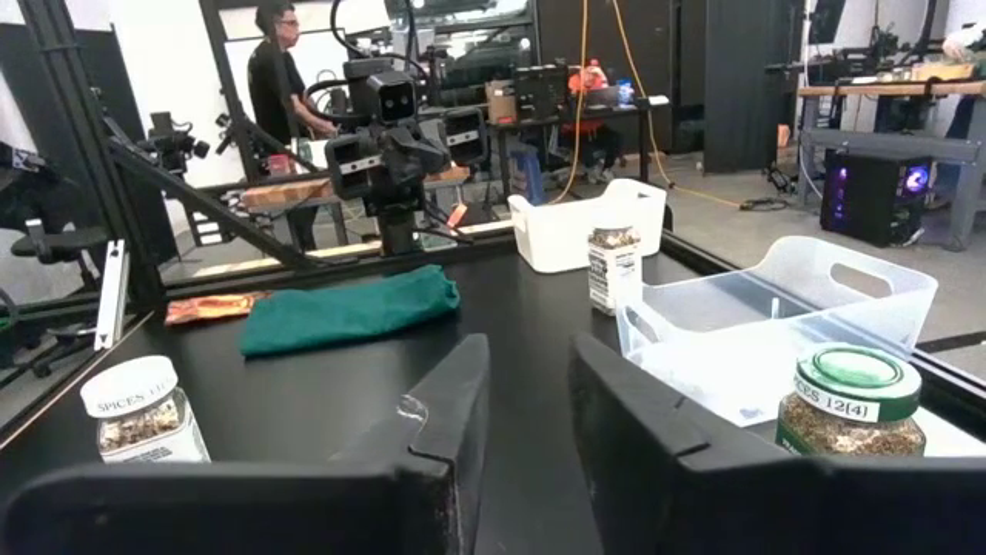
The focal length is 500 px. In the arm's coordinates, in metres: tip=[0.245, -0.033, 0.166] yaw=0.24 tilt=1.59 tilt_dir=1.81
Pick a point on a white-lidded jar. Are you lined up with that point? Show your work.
White-lidded jar: at (134, 400)
Going straight down, the gripper lands: below the picture
Error right in the picture ≈ -0.219 m
Error up in the picture ≈ 0.142 m
Picture right, in the arm's axes = (cos(yaw), sin(yaw)) = (cos(0.24), sin(0.24)) = (0.971, 0.238)
Picture up, in the arm's axes = (-sin(yaw), cos(yaw)) = (-0.238, 0.971)
Move = error right · picture right + error up · picture up = -0.219 · (0.971, 0.238) + 0.142 · (-0.238, 0.971) = (-0.246, 0.086) m
Goal = tip + move = (0.245, -0.033) + (-0.246, 0.086) = (-0.001, 0.053) m
Distance to move = √((-0.246)² + 0.086²) = 0.261 m
Lined up (within 0.02 m)? 0.261 ≥ 0.02, so no
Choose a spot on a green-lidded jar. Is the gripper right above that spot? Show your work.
Green-lidded jar: at (851, 406)
Going straight down, the gripper lands: below the picture
Error right in the picture ≈ 0.132 m
Error up in the picture ≈ 0.081 m
Picture right, in the arm's axes = (cos(yaw), sin(yaw)) = (cos(0.24), sin(0.24)) = (0.971, 0.238)
Picture up, in the arm's axes = (-sin(yaw), cos(yaw)) = (-0.238, 0.971)
Move = error right · picture right + error up · picture up = 0.132 · (0.971, 0.238) + 0.081 · (-0.238, 0.971) = (0.109, 0.110) m
Goal = tip + move = (0.245, -0.033) + (0.109, 0.110) = (0.354, 0.077) m
Distance to move = √(0.109² + 0.110²) = 0.155 m
Lined up (within 0.02 m)? 0.155 ≥ 0.02, so no
